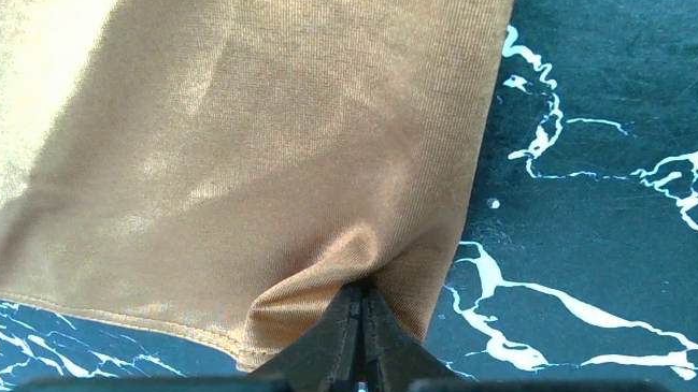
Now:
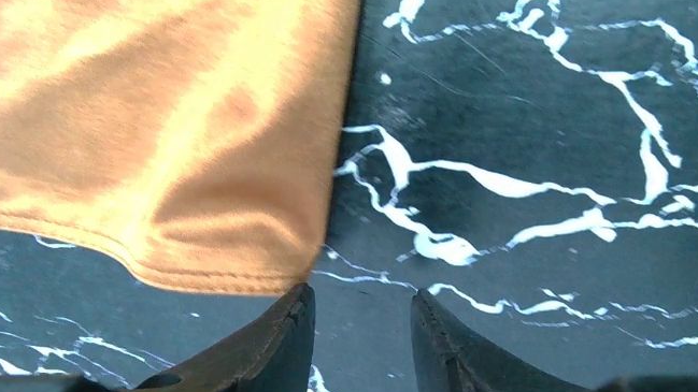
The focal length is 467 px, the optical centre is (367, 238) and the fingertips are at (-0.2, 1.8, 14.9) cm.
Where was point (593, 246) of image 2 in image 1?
[668, 380]
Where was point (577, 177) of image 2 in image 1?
[671, 322]
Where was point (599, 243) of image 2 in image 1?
[676, 379]
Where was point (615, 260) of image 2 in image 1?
out of view
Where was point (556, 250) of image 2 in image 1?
[629, 377]
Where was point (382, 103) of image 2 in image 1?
[486, 225]
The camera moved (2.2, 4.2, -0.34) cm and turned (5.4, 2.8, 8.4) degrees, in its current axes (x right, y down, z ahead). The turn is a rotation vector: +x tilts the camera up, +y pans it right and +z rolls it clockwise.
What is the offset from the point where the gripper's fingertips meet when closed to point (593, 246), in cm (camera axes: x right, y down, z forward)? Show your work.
Match in image 1: (668, 380)
Lens distortion: small
With the camera's turn undone = (668, 380) rotated by (-5.4, -2.8, -8.4) degrees = (665, 380)
Shift in y = 380 - 246 = 134 px
Pixels from centre = 380 - 238 = 142 px
Depth = (focal length · move down - pixels from centre · move ahead) / shift = (467 · 4.2 - 142 · (-0.34)) / 134 = (1961.4 - (-48.28)) / 134 = 2009.68 / 134 = 15.0 cm
Right of the camera = (x - centre x) · depth / focal length = (593 - 367) · 15.0 / 467 = 7.3 cm
Down from the camera = (y - centre y) · depth / focal length = (246 - 238) · 15.0 / 467 = 0.3 cm
From the fingertips = (right, down, depth) - fingertips = (7.3, 0.3, 15.0) - (-0.2, 1.8, 14.9) = (7.5, -1.5, 0.1) cm
Would the fingertips close on that exact spot? no
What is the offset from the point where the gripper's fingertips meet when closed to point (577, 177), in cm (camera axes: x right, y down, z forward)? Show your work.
Match in image 1: (671, 322)
Lens distortion: small
With the camera's turn undone = (671, 322) rotated by (-5.4, -2.8, -8.4) degrees = (656, 321)
Shift in y = 321 - 177 = 144 px
Pixels from centre = 321 - 238 = 83 px
Depth = (focal length · move down - pixels from centre · move ahead) / shift = (467 · 4.2 - 83 · (-0.34)) / 144 = (1961.4 - (-28.22)) / 144 = 1989.62 / 144 = 13.8 cm
Right of the camera = (x - centre x) · depth / focal length = (577 - 367) · 13.8 / 467 = 6.2 cm
Down from the camera = (y - centre y) · depth / focal length = (177 - 238) · 13.8 / 467 = -1.8 cm
From the fingertips = (right, down, depth) - fingertips = (6.2, -1.8, 13.8) - (-0.2, 1.8, 14.9) = (6.4, -3.6, -1.1) cm
Would the fingertips close on that exact spot? no
